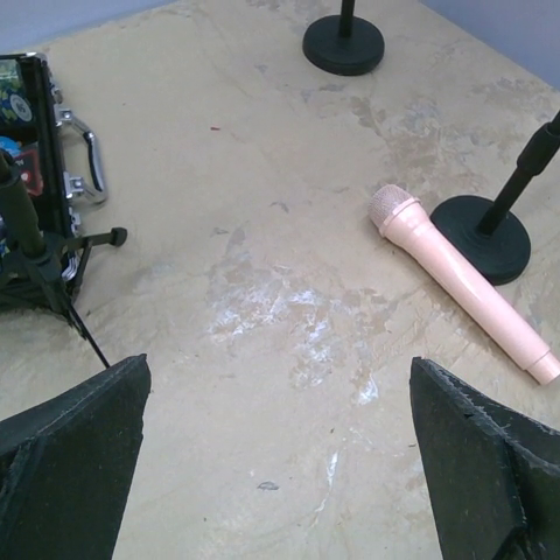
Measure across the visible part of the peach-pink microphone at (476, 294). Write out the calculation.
Real size ~ 23.2 cm
Opposite edges: (375, 193), (558, 376)
Size in the image = sqrt((558 - 375)**2 + (376 - 193)**2) = 259 px
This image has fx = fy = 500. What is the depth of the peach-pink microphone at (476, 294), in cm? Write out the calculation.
Distance from the camera = focal length * real size / size in the image = 500 * 23.2 / 259 = 44.8 cm
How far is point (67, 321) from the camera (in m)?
0.398
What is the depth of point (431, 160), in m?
0.591
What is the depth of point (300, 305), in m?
0.454
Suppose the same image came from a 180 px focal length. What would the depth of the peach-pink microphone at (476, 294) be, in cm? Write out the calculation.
Distance from the camera = focal length * real size / size in the image = 180 * 23.2 / 259 = 16.1 cm
